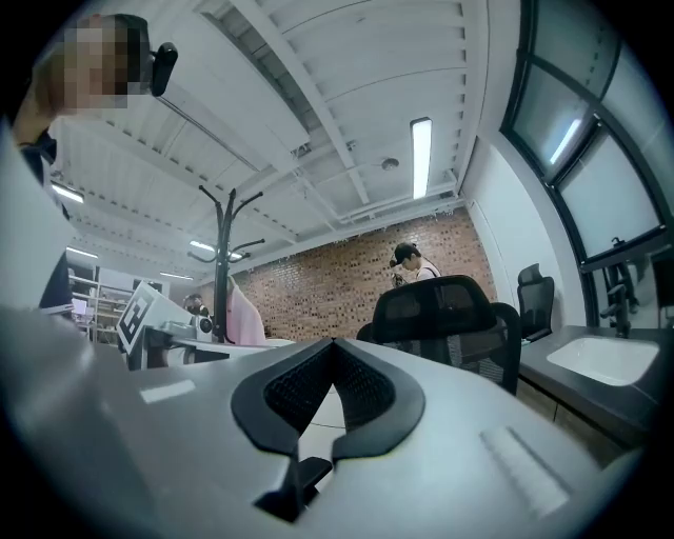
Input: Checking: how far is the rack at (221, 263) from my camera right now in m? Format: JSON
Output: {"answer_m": 0.57}
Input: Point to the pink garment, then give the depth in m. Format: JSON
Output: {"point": [245, 315], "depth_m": 0.47}
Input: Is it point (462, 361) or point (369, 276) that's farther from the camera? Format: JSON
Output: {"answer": "point (369, 276)"}
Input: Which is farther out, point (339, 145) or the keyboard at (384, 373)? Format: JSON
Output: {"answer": null}
